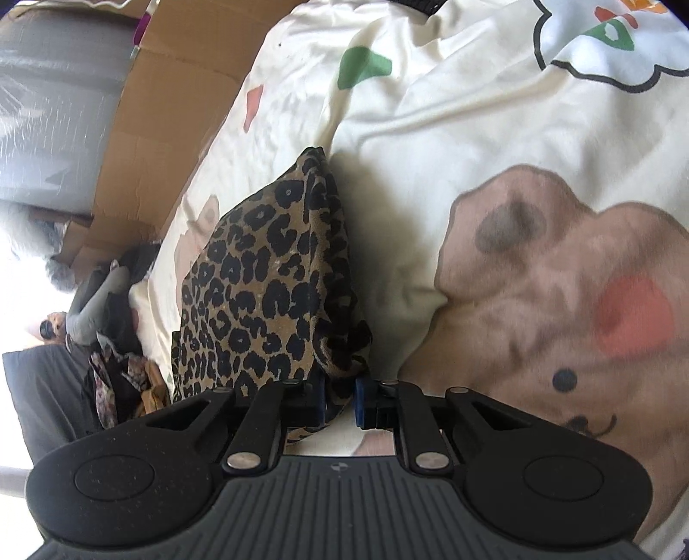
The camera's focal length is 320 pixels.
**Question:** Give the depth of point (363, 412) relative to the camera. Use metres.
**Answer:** Roughly 0.093m.

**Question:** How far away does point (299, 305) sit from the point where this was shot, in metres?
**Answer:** Estimated at 0.168m.

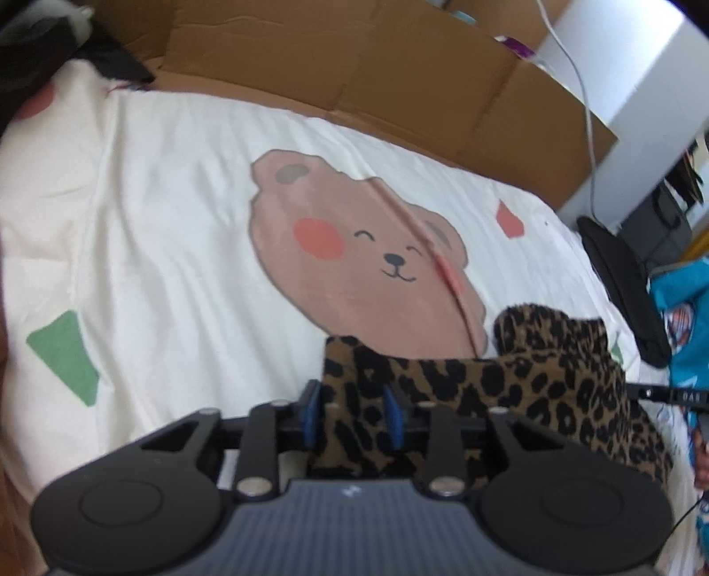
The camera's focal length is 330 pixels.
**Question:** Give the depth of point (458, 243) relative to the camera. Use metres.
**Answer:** Roughly 0.294m.

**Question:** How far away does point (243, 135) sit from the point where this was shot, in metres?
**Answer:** Estimated at 0.256m.

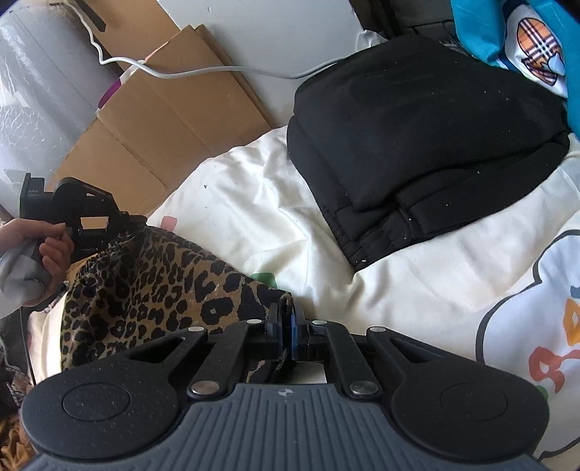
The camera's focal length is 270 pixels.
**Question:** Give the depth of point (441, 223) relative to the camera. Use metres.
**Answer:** Roughly 0.147m.

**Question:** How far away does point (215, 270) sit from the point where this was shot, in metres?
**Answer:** Estimated at 0.216m.

